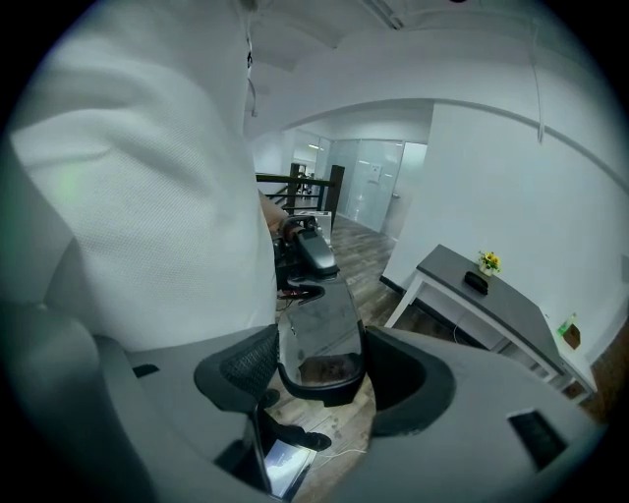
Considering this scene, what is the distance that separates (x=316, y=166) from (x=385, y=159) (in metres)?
2.132

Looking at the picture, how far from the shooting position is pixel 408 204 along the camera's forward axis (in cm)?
286.8

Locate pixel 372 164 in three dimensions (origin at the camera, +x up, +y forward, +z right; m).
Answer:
(2.137, 3.234, 1.364)

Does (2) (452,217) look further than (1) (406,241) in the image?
No

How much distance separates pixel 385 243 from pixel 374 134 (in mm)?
2656

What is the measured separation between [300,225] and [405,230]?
152.8 cm

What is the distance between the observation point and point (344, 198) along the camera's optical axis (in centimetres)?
414.1

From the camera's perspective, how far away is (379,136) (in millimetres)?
2842

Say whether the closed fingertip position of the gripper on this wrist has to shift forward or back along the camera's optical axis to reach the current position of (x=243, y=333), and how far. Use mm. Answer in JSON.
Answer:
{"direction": "back", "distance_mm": 23}

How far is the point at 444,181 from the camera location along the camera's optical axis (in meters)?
1.025

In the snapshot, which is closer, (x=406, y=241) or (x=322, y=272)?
(x=322, y=272)

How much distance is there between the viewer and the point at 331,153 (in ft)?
13.359

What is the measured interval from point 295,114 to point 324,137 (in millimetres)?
1713

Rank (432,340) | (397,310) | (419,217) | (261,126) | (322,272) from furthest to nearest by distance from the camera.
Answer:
(261,126) → (419,217) → (397,310) → (322,272) → (432,340)

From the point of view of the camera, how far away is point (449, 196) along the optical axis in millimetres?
1030

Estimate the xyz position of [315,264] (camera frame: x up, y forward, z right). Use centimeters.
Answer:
(-1.6, 17.6, -0.2)

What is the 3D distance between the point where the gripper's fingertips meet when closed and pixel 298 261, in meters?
0.148

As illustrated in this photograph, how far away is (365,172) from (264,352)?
13.670ft

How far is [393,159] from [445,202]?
2462mm

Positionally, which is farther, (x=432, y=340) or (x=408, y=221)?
(x=408, y=221)

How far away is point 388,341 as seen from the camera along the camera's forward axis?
0.254 feet

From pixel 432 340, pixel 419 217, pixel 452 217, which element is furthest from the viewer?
pixel 419 217

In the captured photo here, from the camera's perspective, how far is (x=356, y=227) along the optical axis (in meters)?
3.539

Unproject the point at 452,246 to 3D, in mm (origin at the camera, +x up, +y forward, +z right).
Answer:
(50, 1097, 1247)

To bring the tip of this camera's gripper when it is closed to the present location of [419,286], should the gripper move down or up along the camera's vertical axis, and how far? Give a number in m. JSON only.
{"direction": "down", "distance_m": 0.147}

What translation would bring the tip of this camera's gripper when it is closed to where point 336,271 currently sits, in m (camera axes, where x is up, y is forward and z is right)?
(0.029, 0.071, 0.030)

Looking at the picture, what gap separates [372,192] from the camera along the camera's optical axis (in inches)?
135.20
